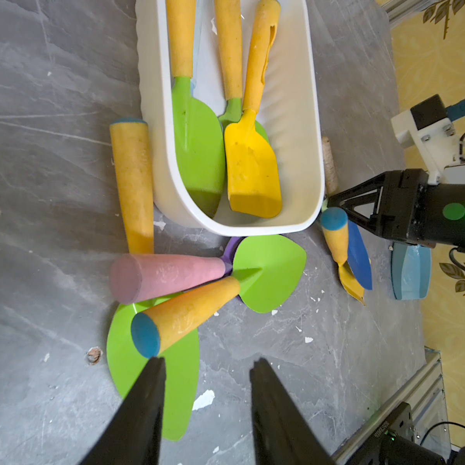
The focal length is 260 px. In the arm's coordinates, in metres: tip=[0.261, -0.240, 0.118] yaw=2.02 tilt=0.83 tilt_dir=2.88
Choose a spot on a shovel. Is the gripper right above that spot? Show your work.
Shovel: pixel (254, 191)
Going straight down, the gripper lands at: (132, 331)
Gap right in the image ≈ 0.127 m
Gap up in the image ≈ 0.101 m
Image right, in the arm's axes = (cos(yaw), sin(yaw)) = (cos(2.02), sin(2.02)) = (-0.434, 0.901)
Image up, in the arm's axes = (-sin(yaw), cos(yaw)) = (-0.901, -0.434)
Move = gap right · image right + gap up · image up = 0.127 · (-0.434, 0.901) + 0.101 · (-0.901, -0.434) = (-0.146, 0.071) m
New position = tip + move = (0.261, -0.240) + (-0.146, 0.071) = (0.115, -0.169) m
Distance to move = √((-0.146)² + 0.071²) = 0.162 m
Lined up (within 0.02 m)? 0.162 ≥ 0.02, so no
